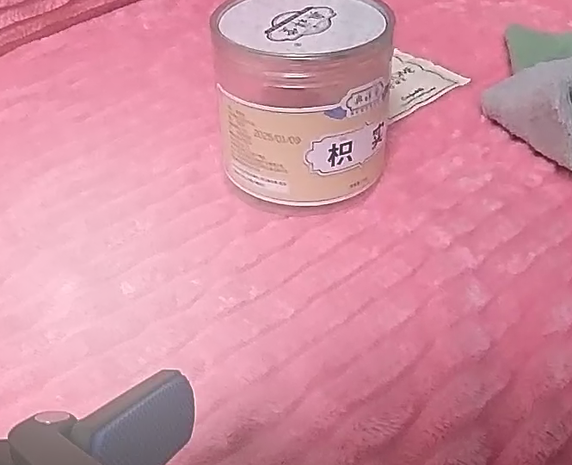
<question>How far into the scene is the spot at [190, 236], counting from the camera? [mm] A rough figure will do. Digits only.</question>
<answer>308</answer>
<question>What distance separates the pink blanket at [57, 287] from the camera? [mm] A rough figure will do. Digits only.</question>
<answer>286</answer>
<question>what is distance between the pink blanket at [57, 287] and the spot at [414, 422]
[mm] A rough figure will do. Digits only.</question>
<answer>170</answer>
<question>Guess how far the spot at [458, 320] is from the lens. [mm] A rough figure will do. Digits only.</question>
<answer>258</answer>
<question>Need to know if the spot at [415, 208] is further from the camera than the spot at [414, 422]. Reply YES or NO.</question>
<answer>YES</answer>
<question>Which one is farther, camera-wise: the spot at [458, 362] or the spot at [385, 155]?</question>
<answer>spot at [385, 155]</answer>
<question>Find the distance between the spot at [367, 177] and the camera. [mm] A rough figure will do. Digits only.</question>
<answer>317</answer>
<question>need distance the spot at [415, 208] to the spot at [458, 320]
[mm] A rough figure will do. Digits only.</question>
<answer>74</answer>
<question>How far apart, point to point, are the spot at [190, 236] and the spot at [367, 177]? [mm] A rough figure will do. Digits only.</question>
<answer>91</answer>
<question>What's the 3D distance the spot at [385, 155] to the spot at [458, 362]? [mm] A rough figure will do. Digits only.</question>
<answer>143</answer>
